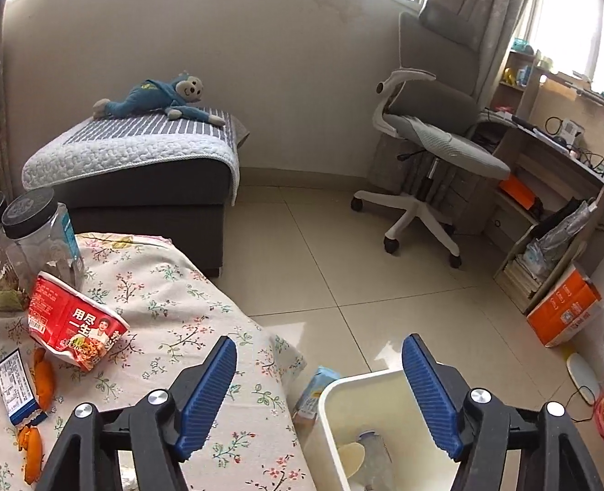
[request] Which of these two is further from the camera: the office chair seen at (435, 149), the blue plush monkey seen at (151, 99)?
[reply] The office chair
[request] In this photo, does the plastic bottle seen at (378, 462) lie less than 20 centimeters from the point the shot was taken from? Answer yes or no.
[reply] No
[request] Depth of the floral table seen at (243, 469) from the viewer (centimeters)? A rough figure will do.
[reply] 21 centimeters
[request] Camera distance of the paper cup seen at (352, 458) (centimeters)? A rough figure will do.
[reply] 38 centimeters
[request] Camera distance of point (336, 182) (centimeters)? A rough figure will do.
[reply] 141 centimeters
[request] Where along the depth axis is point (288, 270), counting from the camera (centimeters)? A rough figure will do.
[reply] 87 centimeters
